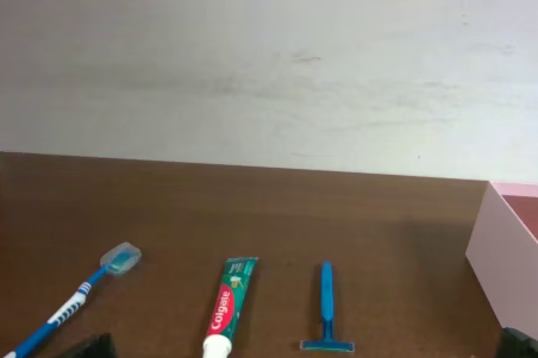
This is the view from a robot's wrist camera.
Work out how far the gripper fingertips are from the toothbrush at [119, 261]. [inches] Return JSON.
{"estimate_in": 13}
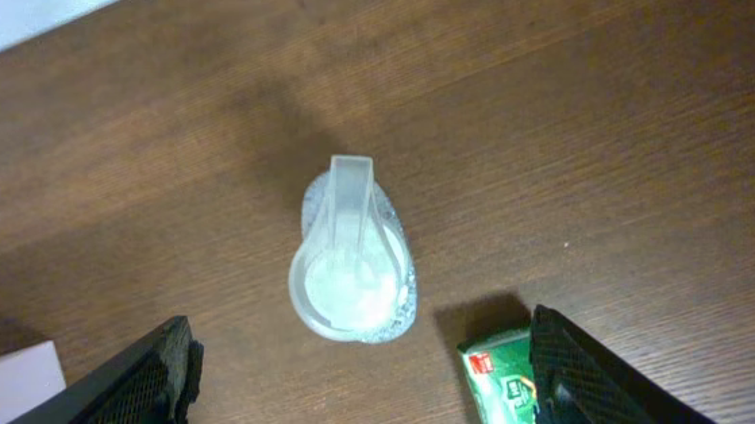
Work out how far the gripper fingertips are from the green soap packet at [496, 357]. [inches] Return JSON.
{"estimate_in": 8}
